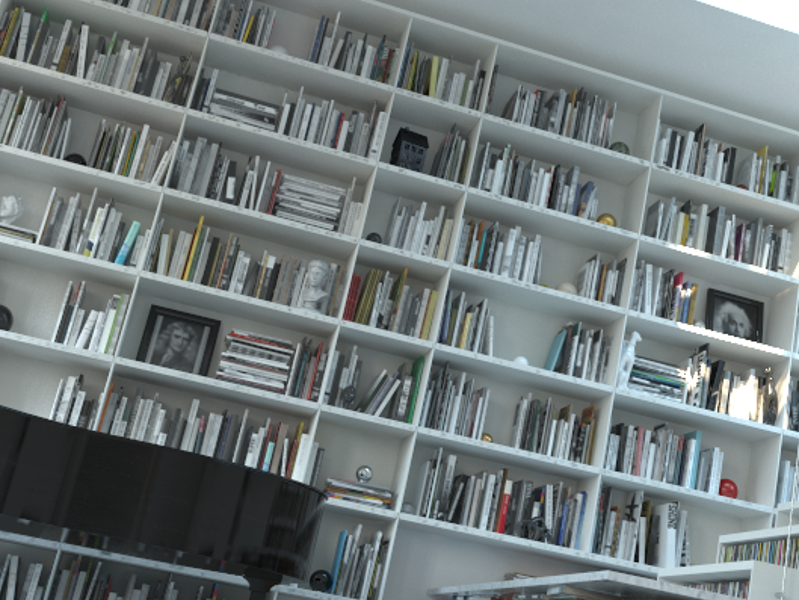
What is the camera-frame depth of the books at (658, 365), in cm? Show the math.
Edges: (633, 364), (685, 368)
Physical size across the view ≈ 24.5 cm
Apparent size = √((685 - 633)² + (368 - 364)²) = 52 px
Focal length ≈ 1340 px
Depth = focal length · physical size / apparent size = 1340 · 24.5 / 52 = 631.3 cm
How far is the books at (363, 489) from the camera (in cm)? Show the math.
Edges: (325, 485), (393, 496)
Physical size across the view ≈ 29.2 cm
Apparent size = √((393 - 325)² + (496 - 485)²) = 69 px
Depth = focal length · physical size / apparent size = 1340 · 29.2 / 69 = 567.1 cm
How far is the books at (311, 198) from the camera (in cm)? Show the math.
Edges: (279, 192), (344, 196)
Physical size across the view ≈ 29.2 cm
Apparent size = √((344 - 279)² + (196 - 192)²) = 65 px
Depth = focal length · physical size / apparent size = 1340 · 29.2 / 65 = 602.0 cm
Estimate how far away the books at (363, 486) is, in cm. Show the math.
Edges: (326, 480), (392, 492)
Physical size across the view ≈ 28.3 cm
Apparent size = √((392 - 326)² + (492 - 480)²) = 67 px
Depth = focal length · physical size / apparent size = 1340 · 28.3 / 67 = 566.0 cm
